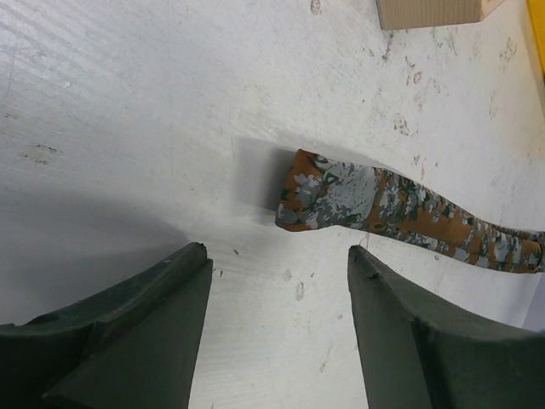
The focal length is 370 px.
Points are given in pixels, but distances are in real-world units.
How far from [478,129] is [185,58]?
0.279 metres

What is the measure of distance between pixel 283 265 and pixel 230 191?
5.6cm

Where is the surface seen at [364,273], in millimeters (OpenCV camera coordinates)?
(29, 22, 116)

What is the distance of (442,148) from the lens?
0.915ft

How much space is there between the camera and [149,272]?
0.356 feet

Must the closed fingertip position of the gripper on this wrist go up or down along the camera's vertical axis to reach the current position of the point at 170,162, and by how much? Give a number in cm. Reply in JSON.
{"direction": "up", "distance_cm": 3.5}

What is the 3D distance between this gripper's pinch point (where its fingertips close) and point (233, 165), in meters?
0.041

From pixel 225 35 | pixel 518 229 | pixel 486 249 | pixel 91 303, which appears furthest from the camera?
pixel 518 229

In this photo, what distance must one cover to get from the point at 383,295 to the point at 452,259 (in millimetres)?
300

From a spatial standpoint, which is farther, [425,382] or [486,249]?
[486,249]

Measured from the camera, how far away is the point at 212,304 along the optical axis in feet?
0.557

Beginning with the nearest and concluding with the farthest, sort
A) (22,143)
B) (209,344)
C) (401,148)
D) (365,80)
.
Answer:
(22,143) < (209,344) < (365,80) < (401,148)

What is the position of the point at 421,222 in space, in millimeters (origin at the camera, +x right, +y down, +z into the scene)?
(103, 13, 249)

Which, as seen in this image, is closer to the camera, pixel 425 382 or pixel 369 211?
pixel 425 382

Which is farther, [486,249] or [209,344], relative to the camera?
[486,249]

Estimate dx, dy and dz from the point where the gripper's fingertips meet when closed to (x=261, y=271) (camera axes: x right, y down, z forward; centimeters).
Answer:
(-0.7, 1.5, 3.6)

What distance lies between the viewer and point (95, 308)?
0.273 ft

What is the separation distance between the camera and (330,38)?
0.176 meters

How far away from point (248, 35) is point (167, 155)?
0.190ft

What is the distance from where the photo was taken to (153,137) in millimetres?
134

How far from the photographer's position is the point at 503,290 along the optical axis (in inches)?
20.09

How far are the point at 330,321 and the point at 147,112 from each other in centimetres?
17.2

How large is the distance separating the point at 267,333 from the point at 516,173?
0.374 m

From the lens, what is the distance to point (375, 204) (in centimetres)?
20.4

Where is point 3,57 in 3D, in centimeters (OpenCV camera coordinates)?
(-7.2, -4.0, 10.2)

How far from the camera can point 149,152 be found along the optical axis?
0.134 metres

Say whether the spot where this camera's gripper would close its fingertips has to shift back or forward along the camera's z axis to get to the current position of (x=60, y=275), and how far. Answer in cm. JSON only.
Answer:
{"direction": "back", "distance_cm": 2.5}
